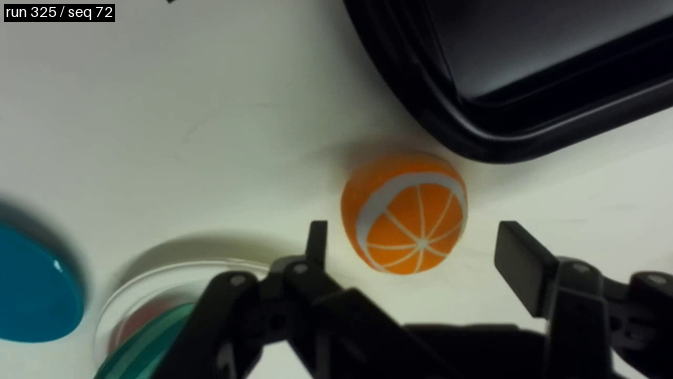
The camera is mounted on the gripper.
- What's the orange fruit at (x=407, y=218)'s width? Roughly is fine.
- Around 5 centimeters
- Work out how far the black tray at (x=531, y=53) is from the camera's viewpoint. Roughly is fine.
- Around 16 centimeters
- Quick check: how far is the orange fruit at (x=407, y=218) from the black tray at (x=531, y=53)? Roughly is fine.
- Around 9 centimeters
